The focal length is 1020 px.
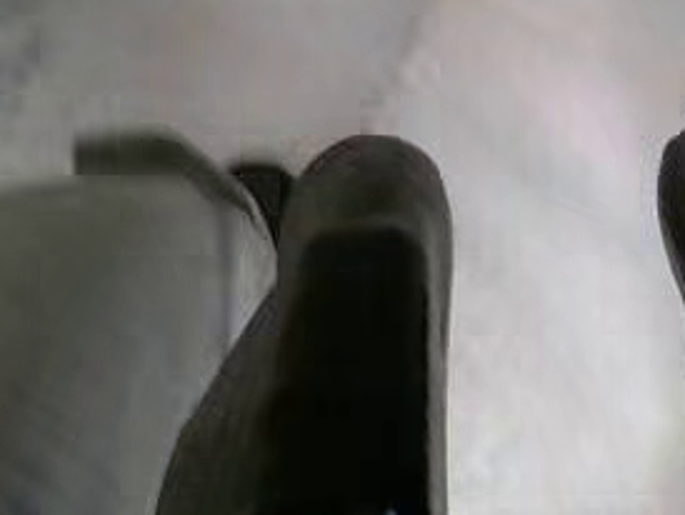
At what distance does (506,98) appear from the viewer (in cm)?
61.3

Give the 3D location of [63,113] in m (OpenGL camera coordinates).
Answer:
(-0.170, 0.089, -0.633)

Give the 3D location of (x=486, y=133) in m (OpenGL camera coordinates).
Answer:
(0.089, 0.076, -0.617)

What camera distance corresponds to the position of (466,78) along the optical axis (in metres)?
0.612

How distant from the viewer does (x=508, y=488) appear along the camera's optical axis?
0.650 m

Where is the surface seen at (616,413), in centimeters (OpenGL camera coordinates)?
(17.3, -9.7, -63.8)

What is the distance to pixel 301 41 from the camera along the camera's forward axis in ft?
2.014

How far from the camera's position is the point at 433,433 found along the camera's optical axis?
6.7 centimetres

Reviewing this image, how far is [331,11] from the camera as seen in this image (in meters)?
0.609

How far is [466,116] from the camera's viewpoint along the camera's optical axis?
2.021 feet

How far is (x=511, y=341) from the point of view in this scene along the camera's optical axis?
2.088ft

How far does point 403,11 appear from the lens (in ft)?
1.991
